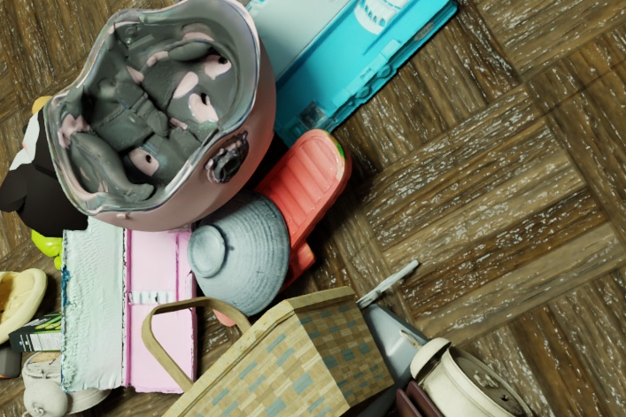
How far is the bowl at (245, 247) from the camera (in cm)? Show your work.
Edge pixels: (247, 191), (247, 316)
True size: about 13.1 cm
Size in the image = 316 - 191 = 125 px
Focal length: about 810 px
Depth = focal length * true size / size in the image = 810 * 13.1 / 125 = 84.9 cm
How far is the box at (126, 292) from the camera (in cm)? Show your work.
Edge pixels: (93, 218), (93, 389)
True size: about 19.4 cm
Size in the image = 389 - 218 = 171 px
Depth = focal length * true size / size in the image = 810 * 19.4 / 171 = 91.9 cm
